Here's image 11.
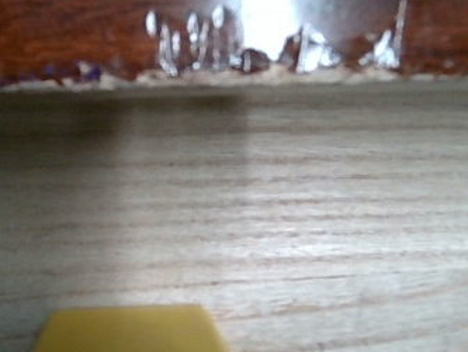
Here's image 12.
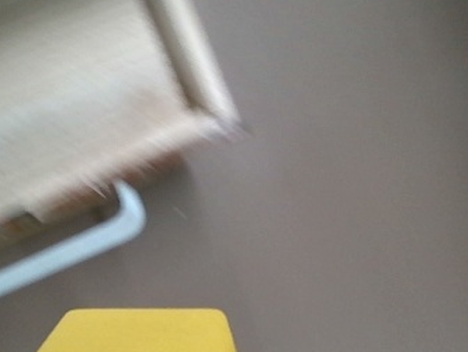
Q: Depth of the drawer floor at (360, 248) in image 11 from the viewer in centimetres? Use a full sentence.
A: The image puts the drawer floor at (360, 248) in image 11 at a depth of 18 centimetres.
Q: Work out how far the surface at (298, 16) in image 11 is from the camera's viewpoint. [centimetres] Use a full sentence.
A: The depth of the surface at (298, 16) in image 11 is 8 centimetres.
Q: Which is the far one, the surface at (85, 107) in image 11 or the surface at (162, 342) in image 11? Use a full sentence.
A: Depth comparison of the surface at (85, 107) in image 11 and the surface at (162, 342) in image 11: the farther is the surface at (85, 107) in image 11.
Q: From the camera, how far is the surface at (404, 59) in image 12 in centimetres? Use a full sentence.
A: The camera's distance to the surface at (404, 59) in image 12 comes out to 57 centimetres.
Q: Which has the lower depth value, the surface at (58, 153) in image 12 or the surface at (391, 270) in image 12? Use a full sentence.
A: For the surface at (58, 153) in image 12 versus the surface at (391, 270) in image 12, closer to the camera is the surface at (58, 153) in image 12.
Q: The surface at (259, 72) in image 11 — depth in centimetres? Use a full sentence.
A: The camera sees the surface at (259, 72) in image 11 at a depth of 8 centimetres.
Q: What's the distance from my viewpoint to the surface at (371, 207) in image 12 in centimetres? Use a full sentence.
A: The distance from the camera to the surface at (371, 207) in image 12 is 56 centimetres.
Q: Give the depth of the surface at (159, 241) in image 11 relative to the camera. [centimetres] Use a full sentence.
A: The estimated depth of the surface at (159, 241) in image 11 from the camera is 17 centimetres.
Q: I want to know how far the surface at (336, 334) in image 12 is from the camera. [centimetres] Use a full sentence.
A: Looking through the camera, the surface at (336, 334) in image 12 is about 55 centimetres away.
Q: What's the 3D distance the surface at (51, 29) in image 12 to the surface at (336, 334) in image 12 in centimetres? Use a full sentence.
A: The real-world distance between the surface at (51, 29) in image 12 and the surface at (336, 334) in image 12 is approximately 39 centimetres.
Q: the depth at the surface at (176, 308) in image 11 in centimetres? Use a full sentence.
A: Looking through the camera, the surface at (176, 308) in image 11 is about 16 centimetres away.
